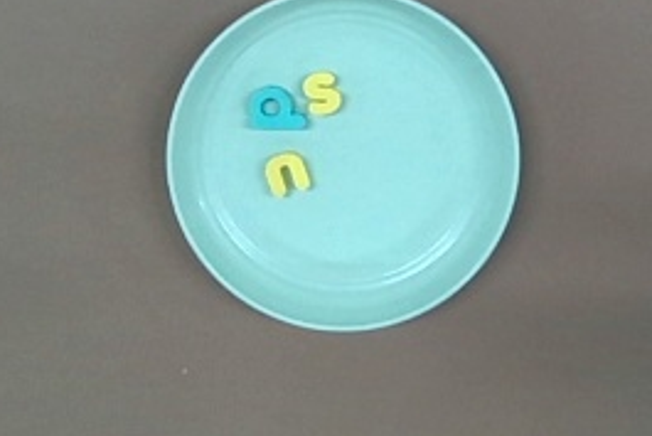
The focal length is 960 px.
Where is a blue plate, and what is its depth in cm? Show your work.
Location: (399, 215)
Edge pixels: (168, 160), (517, 160)
Span in the image = 517 - 168 = 349 px
True span ≈ 19.7 cm
Depth = focal length * true span / span in the image = 960 * 19.7 / 349 = 54.2 cm
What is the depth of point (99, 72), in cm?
55.2
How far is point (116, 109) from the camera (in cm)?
55.6
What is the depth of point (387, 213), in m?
0.563
